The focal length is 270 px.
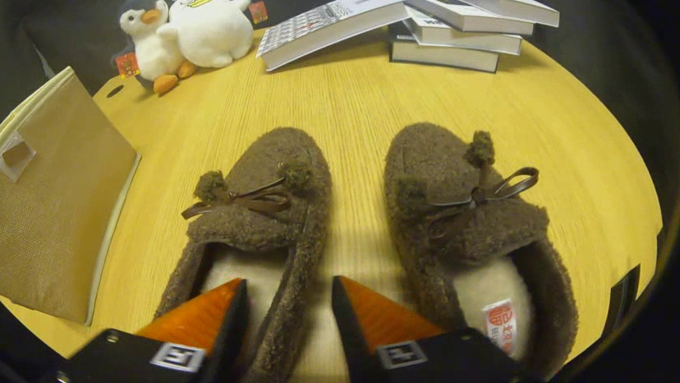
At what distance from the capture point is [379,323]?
10.0cm

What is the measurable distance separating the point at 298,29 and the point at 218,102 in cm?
18.5

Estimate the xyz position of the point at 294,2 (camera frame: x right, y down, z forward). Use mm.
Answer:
(-94, -587, 551)

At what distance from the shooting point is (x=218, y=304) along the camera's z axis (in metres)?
0.108

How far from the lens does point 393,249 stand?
0.200 m

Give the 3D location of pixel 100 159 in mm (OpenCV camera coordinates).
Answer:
(-265, -39, 212)

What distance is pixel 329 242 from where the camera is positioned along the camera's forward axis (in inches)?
8.18

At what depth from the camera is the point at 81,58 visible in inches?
18.41

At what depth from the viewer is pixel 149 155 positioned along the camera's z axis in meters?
0.299

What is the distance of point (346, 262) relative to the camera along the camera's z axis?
0.197m

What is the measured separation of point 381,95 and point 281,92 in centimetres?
13.4

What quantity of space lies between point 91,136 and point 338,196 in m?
0.278

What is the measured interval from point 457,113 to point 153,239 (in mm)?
367

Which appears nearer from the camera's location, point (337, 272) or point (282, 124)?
point (337, 272)

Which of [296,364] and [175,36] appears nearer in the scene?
[296,364]

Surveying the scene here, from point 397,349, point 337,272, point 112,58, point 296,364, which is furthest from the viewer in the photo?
point 112,58

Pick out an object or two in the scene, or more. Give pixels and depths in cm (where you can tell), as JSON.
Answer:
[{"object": "box", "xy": [41, 208]}, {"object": "tabletop", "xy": [349, 93], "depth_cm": 31.5}]

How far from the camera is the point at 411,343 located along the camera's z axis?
0.245 ft
